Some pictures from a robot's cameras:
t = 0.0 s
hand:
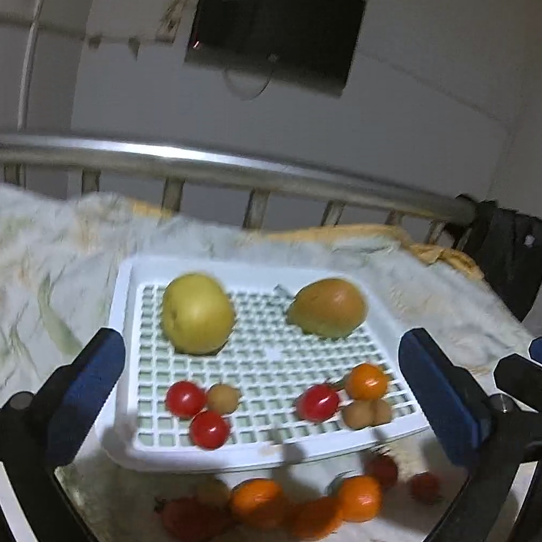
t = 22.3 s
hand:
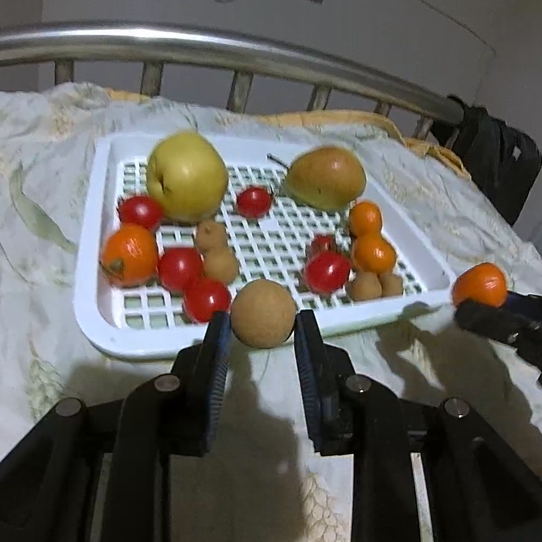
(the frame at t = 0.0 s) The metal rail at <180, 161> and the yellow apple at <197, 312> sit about 27.6 centimetres from each other.
